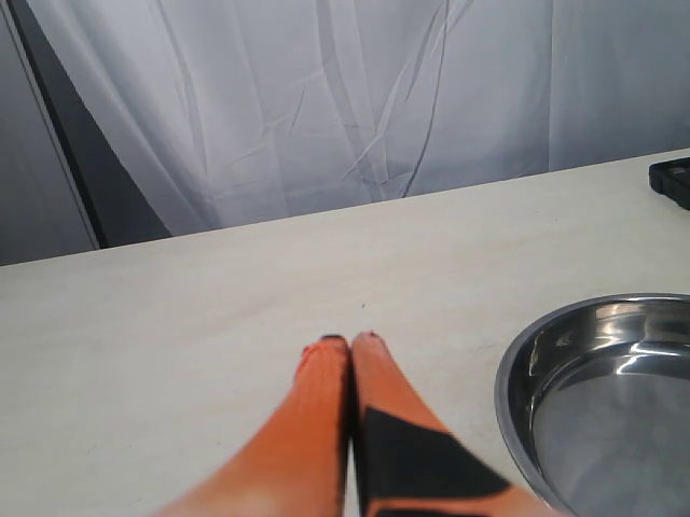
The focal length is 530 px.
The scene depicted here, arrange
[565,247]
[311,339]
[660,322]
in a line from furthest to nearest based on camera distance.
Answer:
[565,247] > [311,339] > [660,322]

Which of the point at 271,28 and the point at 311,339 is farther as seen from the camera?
the point at 271,28

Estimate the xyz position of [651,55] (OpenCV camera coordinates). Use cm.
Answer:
(42.6, -24.8, 74.0)

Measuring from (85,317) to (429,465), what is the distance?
56.9cm

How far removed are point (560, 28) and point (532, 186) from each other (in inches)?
8.30

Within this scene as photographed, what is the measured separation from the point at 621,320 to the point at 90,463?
403mm

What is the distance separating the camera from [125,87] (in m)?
0.69

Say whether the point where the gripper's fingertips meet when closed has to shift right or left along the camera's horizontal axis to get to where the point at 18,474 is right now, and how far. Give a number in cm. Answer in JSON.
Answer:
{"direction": "left", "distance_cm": 23.4}

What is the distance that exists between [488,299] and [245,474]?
457 millimetres

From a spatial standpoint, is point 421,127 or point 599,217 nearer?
point 599,217

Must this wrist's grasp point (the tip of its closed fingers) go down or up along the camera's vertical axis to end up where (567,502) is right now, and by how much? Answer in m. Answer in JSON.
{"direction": "down", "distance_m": 0.127}

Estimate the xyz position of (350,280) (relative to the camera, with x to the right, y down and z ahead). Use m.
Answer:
(0.008, 0.049, 0.559)

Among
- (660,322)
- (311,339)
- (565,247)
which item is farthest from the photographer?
(565,247)

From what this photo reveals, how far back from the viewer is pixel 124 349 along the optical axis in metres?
0.50

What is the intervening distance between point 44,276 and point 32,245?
18.3 centimetres

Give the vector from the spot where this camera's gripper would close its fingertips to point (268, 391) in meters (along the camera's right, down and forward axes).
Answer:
(-0.061, 0.095, 0.309)

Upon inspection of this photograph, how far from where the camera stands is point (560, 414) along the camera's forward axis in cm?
37.3

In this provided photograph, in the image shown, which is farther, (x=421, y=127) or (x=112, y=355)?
(x=421, y=127)

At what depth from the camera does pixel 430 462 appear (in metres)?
0.07

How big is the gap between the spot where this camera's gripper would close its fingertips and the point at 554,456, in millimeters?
286

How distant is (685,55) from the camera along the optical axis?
0.75 meters

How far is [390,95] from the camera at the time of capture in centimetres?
72.9

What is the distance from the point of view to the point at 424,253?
1.934 feet

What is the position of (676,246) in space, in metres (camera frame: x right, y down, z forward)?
(0.334, 0.012, 0.538)

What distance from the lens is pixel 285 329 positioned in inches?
19.60

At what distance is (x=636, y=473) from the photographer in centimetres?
32.9

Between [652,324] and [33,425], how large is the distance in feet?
1.59
